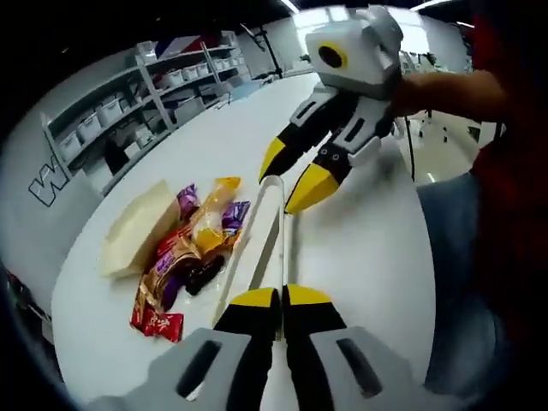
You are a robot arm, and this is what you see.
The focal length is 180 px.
Input: Let me know the depth of the spot at pixel (291, 73). Report lengths in metres. Just the number.
Output: 2.610
Input: Need to know how much deeper the spot at pixel (250, 205) is than the spot at pixel (265, 273). Report lengths in metres. Just the number.
Output: 0.071
Input: Please report the distance between the lens and the spot at pixel (419, 163). Report lengths in metres. Just the number.
Output: 1.233
Input: what depth is the spot at pixel (372, 281) at
Report lengths in metres. Just the number.
Output: 0.114
Input: How far from the spot at pixel (250, 205) is the spot at pixel (291, 73)? Report lengths in metres. Just the number.
Output: 3.394
Input: Nearer to camera: the spot at pixel (310, 208), or the spot at pixel (143, 146)?
Output: spot at pixel (310, 208)
Input: Estimate the real-world distance between the spot at pixel (419, 163) and the spot at pixel (143, 146). Report lengths in metres. Just the number.
Output: 3.105
